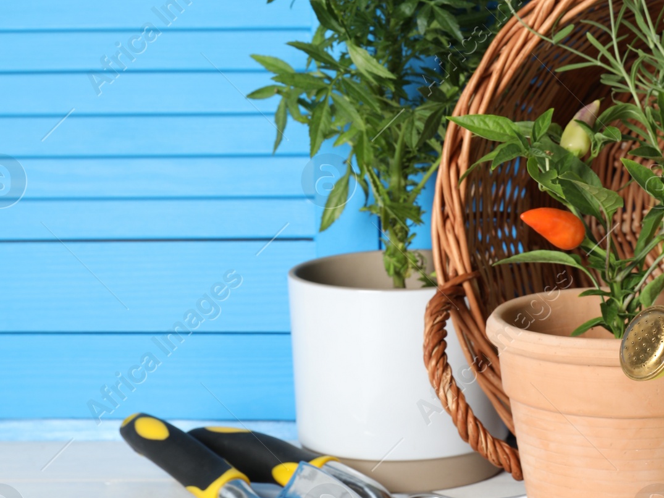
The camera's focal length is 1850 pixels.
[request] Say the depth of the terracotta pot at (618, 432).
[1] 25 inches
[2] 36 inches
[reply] 2
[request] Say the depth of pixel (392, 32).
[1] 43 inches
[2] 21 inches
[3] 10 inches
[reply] 1
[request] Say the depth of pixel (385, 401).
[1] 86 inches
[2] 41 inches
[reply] 2
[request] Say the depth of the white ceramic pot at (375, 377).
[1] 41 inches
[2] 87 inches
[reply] 1
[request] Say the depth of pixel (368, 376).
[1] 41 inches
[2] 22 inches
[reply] 1
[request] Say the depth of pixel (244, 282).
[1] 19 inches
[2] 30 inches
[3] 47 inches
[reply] 3
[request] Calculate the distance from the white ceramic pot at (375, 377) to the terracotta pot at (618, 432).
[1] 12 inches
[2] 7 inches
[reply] 2
